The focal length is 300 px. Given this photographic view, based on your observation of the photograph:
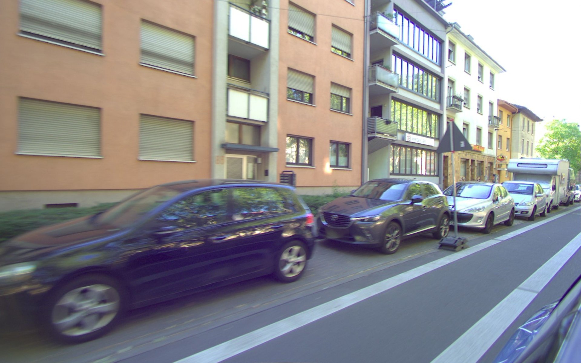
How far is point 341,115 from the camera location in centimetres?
1570

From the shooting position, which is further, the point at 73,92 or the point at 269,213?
the point at 73,92

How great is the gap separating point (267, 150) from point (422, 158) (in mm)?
14262

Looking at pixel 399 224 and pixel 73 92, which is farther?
pixel 73 92

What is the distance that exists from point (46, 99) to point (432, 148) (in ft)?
75.1

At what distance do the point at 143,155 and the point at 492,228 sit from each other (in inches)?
447

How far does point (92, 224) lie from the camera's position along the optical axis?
330 cm

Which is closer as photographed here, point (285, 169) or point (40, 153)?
point (40, 153)

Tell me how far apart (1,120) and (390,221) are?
9.43 meters

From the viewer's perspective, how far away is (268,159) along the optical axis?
12420mm

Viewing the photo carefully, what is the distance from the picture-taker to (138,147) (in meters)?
9.51

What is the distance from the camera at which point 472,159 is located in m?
28.1

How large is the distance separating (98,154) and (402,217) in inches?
333

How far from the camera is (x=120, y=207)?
12.5ft

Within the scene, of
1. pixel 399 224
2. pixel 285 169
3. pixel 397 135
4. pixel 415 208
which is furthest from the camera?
pixel 397 135

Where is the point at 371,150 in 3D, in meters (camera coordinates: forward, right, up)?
(19.33, 5.49, 1.70)

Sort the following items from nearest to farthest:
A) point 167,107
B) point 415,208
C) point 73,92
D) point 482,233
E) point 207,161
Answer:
point 415,208
point 73,92
point 482,233
point 167,107
point 207,161

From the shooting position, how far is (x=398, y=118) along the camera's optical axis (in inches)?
791

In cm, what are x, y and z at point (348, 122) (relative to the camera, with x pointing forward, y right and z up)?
(1603, 329, 283)

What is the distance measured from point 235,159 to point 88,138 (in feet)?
16.2

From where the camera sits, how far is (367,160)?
55.8 ft

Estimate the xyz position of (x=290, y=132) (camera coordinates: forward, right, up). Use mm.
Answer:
(13391, 193, 1970)

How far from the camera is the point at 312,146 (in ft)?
47.6
